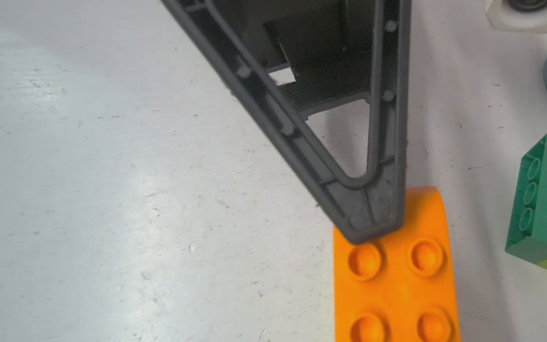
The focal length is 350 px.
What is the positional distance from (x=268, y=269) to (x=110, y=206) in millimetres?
86

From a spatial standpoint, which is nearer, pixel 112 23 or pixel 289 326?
pixel 289 326

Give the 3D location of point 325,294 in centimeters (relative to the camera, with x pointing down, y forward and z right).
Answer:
(5.9, 17.8, 2.8)

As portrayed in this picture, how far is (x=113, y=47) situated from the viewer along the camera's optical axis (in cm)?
24.8

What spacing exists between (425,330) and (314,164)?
0.152 ft

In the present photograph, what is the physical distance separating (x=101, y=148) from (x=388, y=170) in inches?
7.11

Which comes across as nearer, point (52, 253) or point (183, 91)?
point (52, 253)

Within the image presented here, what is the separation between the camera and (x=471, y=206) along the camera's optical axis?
0.19m

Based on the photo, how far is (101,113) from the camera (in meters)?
0.23

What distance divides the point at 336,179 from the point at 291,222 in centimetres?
11.1

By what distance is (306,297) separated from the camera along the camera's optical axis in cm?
17.9

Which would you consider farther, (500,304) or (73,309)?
(73,309)

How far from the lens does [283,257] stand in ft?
0.61

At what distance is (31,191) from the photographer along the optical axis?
0.21m

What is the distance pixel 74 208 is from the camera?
0.686ft

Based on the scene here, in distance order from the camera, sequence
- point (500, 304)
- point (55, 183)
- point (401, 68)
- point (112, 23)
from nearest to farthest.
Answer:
point (401, 68), point (500, 304), point (55, 183), point (112, 23)

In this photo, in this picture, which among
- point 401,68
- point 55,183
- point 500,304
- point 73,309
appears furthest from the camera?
point 55,183

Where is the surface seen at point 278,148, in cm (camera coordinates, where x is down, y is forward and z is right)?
(-0.5, 8.8, 0.2)

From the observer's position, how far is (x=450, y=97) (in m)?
0.22

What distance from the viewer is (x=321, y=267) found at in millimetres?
183

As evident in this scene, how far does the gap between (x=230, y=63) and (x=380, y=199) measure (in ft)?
0.16

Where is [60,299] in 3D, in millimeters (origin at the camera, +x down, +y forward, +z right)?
(54, 193, -92)

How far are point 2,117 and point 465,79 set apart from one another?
0.896ft
